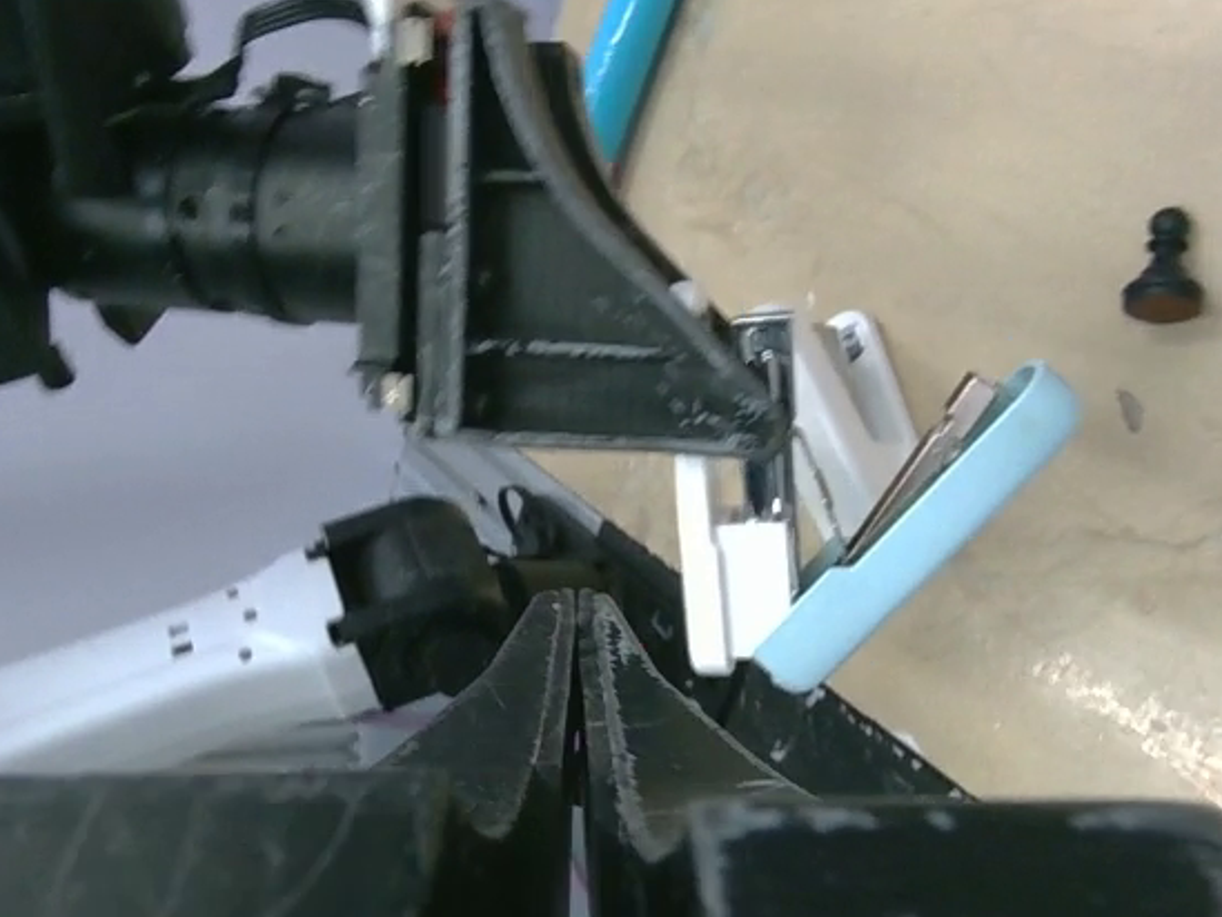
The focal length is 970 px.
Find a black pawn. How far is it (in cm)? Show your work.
Pixel: (1160, 294)
Edge pixels: (1163, 210), (1163, 323)
Size in the image = 323 − 210 = 113 px
Real size ≈ 3.4 cm
Distance = focal length × real size ÷ size in the image = 970 × 3.4 ÷ 113 = 29.2 cm
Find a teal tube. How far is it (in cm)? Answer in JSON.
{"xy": [642, 14], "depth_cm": 49.1}
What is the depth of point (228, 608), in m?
0.405
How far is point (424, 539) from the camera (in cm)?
42.1
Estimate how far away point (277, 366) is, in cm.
66.3
